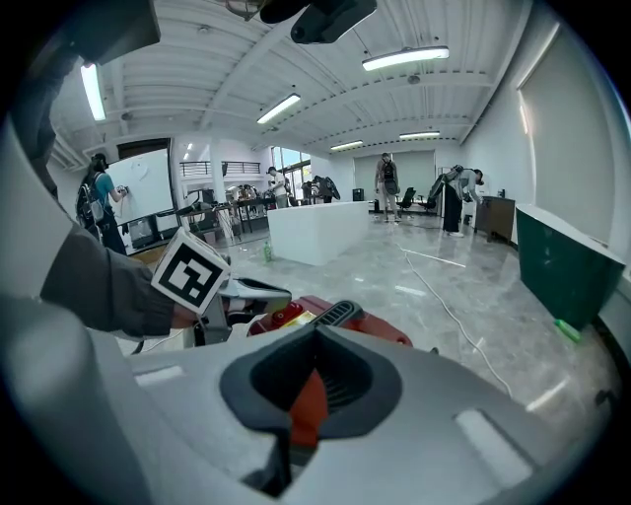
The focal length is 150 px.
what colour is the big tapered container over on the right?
It's dark green.

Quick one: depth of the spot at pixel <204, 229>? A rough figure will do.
approx. 3.2 meters

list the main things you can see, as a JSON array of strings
["people", "whiteboard", "black and white square marker", "ceiling lights", "cable on the floor", "large white block", "tables", "gripper"]

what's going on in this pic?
A wrist or hand-held gripper camera looks out over a bright open room with a shiny floor, where several people stand around and one is at a whiteboard.

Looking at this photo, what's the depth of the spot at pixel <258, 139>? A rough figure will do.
approx. 3.6 meters

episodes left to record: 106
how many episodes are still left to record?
106 episodes

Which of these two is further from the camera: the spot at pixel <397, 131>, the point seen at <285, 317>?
the spot at pixel <397, 131>

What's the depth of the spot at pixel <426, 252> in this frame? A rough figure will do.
approx. 1.5 meters

